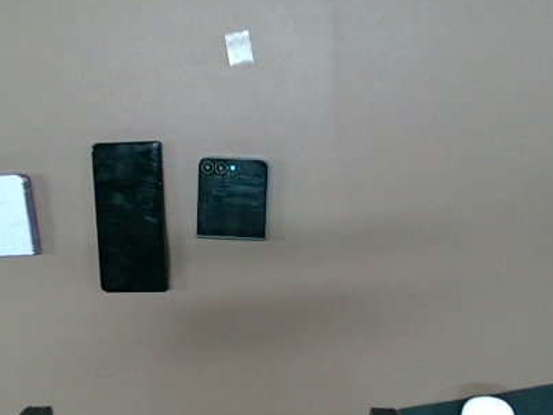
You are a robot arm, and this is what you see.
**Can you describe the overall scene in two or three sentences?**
Several flat, phone-like devices lie spaced apart on a plain brownish surface, with a pale one cut off by the left edge. A small whitish scrap sits above them, and the right side of the surface is mostly bare. Along the bottom edge, dark pieces and a rounded white object are partly in view.

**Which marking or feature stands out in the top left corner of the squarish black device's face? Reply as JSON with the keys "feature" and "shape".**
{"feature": "two camera lenses side by side", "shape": "round"}

**How far does the camera sit from the longer black slab seen at (131, 217)?**
0.545 m.

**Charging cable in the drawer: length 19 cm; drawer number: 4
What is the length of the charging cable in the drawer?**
19 cm

**What depth would a depth sensor at the camera report for the squarish black folded phone seen at (232, 196)?**
Roughly 0.548 m.

